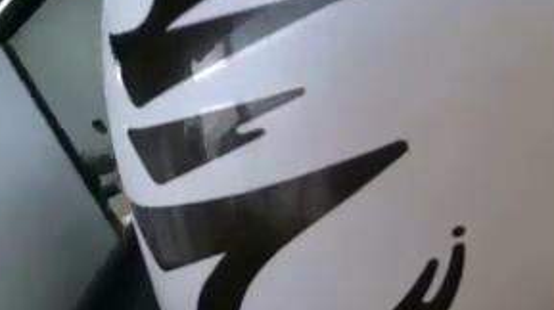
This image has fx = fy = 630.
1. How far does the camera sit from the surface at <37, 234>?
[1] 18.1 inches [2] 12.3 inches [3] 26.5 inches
3
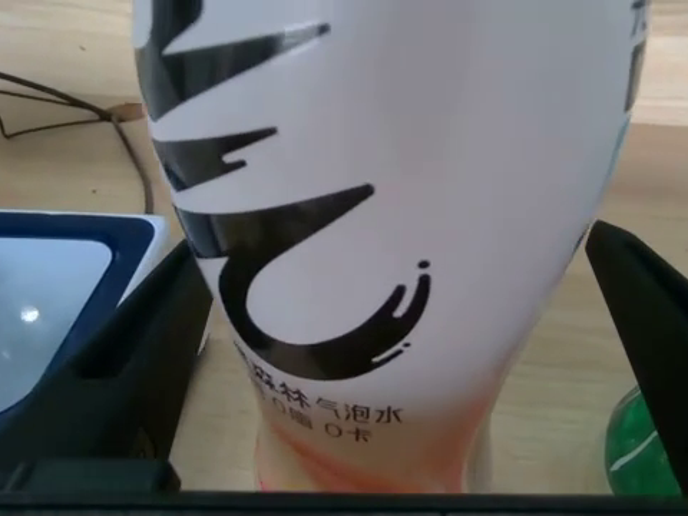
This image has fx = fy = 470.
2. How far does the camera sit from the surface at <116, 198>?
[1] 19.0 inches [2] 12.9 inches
2
